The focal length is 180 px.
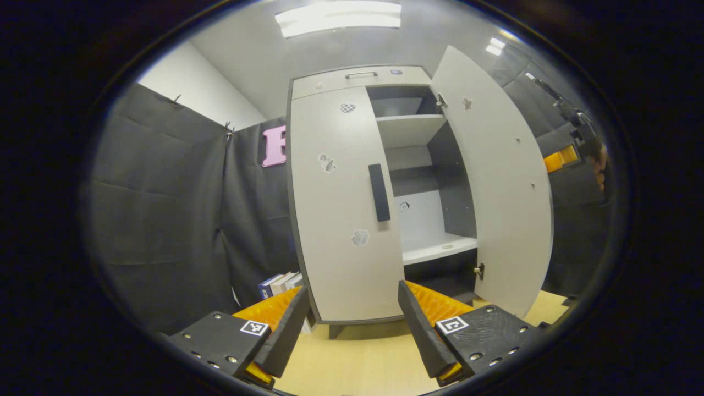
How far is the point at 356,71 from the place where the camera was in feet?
1.666

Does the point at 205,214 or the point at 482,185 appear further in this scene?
the point at 205,214

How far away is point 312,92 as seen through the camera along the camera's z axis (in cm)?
51.4

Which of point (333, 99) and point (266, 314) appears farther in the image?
point (333, 99)

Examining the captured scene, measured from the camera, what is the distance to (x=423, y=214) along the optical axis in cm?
71.2

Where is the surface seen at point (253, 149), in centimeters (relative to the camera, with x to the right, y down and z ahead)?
(-67.6, -39.7, 105.0)

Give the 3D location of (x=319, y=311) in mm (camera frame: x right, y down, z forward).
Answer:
(-93, 380, 424)

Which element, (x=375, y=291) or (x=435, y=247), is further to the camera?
(x=435, y=247)

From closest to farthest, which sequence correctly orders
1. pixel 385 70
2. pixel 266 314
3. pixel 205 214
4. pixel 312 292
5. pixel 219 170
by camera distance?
pixel 266 314, pixel 312 292, pixel 385 70, pixel 205 214, pixel 219 170

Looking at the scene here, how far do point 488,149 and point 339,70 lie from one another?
62.4 cm

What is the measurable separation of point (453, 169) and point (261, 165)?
3.513ft

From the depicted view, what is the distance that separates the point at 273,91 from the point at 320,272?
2570 mm

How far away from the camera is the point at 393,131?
57.1 centimetres

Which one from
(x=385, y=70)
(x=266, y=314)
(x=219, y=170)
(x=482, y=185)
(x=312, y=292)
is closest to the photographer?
(x=266, y=314)

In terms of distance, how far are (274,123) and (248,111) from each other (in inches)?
53.04

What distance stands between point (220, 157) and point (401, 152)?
1.194 m

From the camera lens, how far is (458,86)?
316 mm

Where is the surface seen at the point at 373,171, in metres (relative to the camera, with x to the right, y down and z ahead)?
(0.058, -0.079, 0.426)

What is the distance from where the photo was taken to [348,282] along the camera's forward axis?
1.396 feet

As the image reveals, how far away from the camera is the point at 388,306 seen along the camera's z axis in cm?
40.4

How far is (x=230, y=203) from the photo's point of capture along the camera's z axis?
0.966 metres

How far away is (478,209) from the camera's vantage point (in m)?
0.404

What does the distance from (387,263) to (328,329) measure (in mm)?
462
